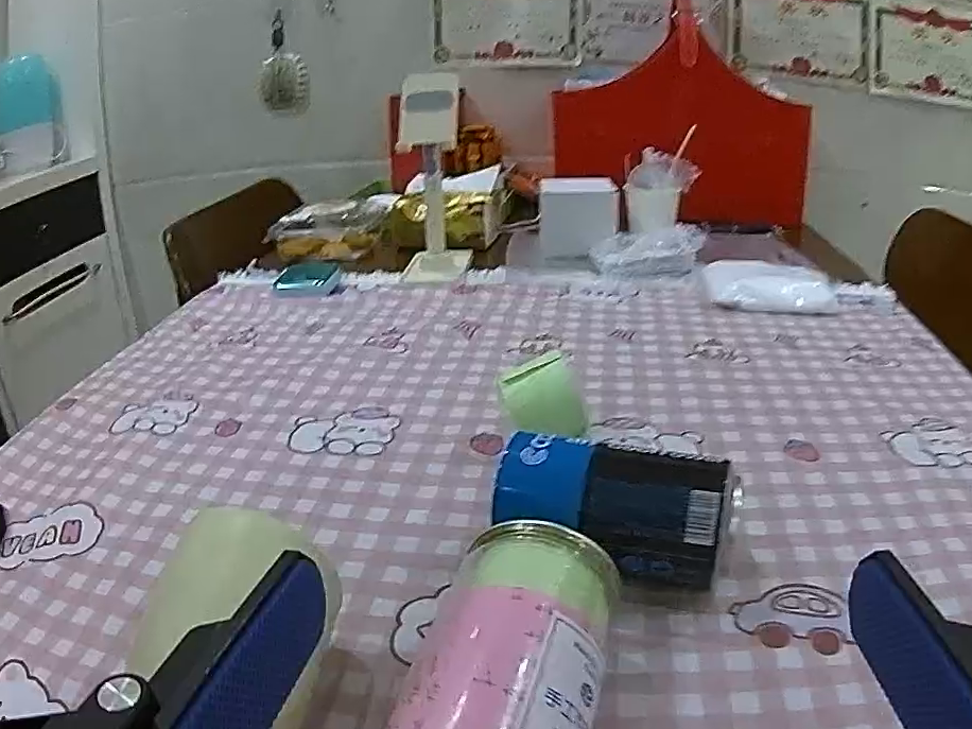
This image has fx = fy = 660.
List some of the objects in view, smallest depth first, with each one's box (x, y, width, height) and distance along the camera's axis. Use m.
blue and black can: [492, 432, 241, 158]; 0.284 m
light green cup: [499, 351, 90, 87]; 0.399 m
white plastic bag: [700, 261, 140, 54]; 0.667 m
white desk lamp: [397, 73, 73, 210]; 0.671 m
white plastic bag: [589, 225, 116, 54]; 0.740 m
white box: [539, 177, 81, 83]; 0.809 m
white paper cup: [624, 186, 57, 47]; 0.818 m
brown chair: [162, 178, 139, 127]; 0.832 m

